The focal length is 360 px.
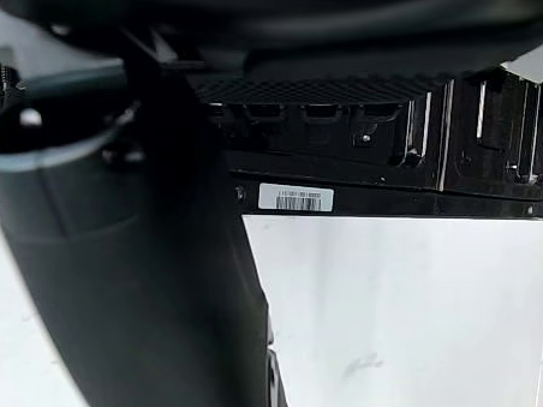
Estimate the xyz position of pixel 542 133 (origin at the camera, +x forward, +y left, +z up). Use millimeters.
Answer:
(396, -310, 80)

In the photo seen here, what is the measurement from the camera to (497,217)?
355mm

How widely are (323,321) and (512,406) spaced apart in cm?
34.0

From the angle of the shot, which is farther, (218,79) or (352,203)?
(352,203)

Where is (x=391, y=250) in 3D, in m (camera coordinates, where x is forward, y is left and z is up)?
(0.273, -0.092, -0.036)

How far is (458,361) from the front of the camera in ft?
1.09

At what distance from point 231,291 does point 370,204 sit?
0.674 feet

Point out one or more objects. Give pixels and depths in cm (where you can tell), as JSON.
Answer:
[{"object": "dishwasher", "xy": [489, 150]}, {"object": "white door panel", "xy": [411, 336], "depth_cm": 29.0}]

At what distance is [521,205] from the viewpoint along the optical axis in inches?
15.04

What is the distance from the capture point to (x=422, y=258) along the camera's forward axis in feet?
0.97

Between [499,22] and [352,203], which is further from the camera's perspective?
[352,203]

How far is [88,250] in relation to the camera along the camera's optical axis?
0.05 metres

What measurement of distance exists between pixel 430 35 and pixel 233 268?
46 millimetres

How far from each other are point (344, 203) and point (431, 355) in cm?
17.9

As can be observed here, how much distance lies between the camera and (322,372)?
241mm

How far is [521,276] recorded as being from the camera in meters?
0.40

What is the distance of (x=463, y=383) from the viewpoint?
34.0 centimetres

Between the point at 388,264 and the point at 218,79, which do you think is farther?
the point at 388,264
